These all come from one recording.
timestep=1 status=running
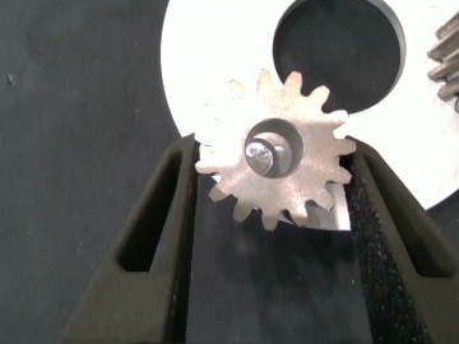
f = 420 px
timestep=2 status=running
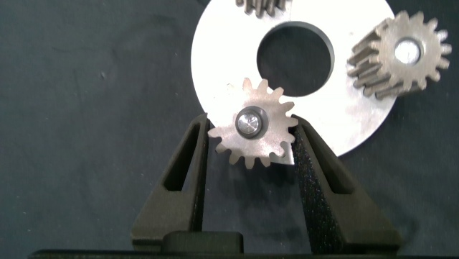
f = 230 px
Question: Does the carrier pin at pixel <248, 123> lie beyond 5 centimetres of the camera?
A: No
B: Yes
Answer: B

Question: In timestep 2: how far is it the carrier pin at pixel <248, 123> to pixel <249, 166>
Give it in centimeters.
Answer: 1.9 centimetres

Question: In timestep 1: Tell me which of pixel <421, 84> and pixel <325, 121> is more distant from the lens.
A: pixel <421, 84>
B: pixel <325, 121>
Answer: A

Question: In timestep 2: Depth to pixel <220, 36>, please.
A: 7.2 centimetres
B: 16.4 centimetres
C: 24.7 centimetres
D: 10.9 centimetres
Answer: B

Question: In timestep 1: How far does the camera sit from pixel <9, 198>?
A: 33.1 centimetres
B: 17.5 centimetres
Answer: B

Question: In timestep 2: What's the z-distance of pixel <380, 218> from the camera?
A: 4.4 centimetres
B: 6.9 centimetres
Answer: B

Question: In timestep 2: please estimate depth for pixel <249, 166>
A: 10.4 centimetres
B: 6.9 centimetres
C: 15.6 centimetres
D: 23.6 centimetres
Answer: A

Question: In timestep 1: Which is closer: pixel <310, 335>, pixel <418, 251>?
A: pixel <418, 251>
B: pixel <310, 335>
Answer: A

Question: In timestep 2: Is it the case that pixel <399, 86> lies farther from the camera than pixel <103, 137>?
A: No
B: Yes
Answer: A

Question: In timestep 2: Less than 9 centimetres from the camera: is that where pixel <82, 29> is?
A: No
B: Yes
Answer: A

